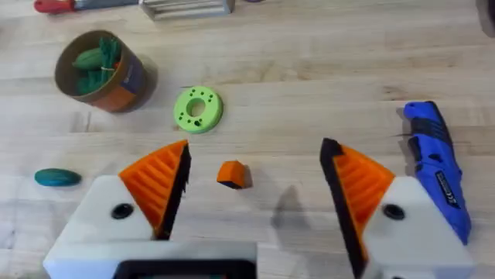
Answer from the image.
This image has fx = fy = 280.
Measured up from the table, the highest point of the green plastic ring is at 2.1 centimeters.
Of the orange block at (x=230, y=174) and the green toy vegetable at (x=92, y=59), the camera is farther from the green toy vegetable.
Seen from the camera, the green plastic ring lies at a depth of 52.3 centimeters.
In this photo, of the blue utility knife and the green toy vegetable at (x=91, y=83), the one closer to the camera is the blue utility knife.
